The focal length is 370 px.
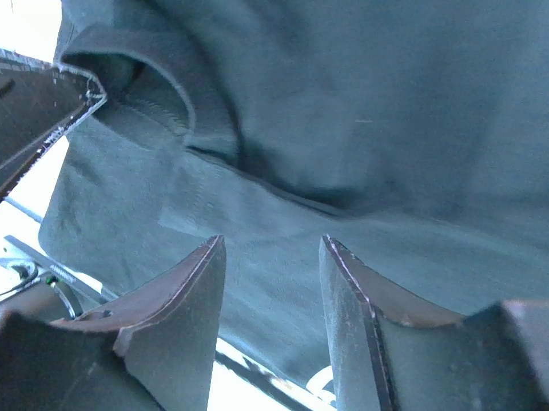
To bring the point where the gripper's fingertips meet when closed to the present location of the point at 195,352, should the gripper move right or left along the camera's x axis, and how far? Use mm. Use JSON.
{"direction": "left", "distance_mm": 20}

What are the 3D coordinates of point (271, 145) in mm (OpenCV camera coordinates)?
(-1, -28, 171)

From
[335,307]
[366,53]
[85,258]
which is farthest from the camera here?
[85,258]

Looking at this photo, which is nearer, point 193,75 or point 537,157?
point 537,157

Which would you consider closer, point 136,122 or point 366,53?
point 366,53

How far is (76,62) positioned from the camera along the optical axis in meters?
0.138

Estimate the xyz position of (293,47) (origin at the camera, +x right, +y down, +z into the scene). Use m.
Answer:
(0.007, -0.062, 0.143)

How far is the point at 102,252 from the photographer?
0.261 m

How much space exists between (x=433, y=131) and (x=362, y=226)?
54 mm

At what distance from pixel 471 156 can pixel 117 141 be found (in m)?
0.196

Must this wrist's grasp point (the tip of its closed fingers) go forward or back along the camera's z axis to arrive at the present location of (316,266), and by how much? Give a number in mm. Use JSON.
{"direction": "forward", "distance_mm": 48}

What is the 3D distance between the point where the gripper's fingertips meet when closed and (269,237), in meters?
0.055

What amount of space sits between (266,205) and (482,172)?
0.096 metres

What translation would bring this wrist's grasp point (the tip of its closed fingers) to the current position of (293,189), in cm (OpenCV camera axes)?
(1.0, -2.4, 2.5)

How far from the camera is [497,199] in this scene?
4.97 inches

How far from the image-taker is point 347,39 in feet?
0.430

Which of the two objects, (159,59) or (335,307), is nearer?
(335,307)

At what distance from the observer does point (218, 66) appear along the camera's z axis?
0.163m

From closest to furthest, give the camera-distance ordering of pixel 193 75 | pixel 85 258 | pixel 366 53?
1. pixel 366 53
2. pixel 193 75
3. pixel 85 258

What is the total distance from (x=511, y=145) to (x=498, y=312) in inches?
4.15

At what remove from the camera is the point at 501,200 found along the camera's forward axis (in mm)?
126

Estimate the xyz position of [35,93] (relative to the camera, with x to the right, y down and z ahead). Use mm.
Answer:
(-83, -39, 126)

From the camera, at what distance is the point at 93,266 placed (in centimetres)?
26.6

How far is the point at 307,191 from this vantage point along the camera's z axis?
0.171m

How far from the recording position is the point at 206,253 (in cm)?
12.3

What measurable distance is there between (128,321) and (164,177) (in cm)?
16.5

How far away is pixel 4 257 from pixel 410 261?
1.327 feet
